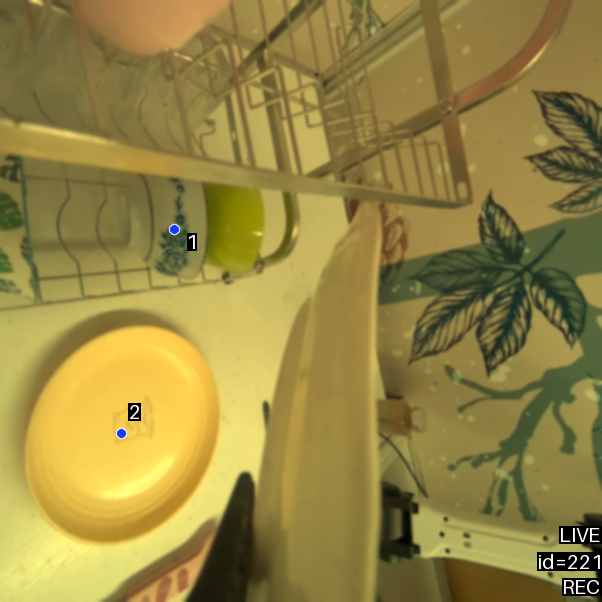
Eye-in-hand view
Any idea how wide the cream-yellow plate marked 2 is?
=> 19.6 cm
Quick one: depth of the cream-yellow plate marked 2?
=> 36.3 cm
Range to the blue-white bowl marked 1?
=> 29.3 cm
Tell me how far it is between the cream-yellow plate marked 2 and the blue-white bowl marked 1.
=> 21.8 cm
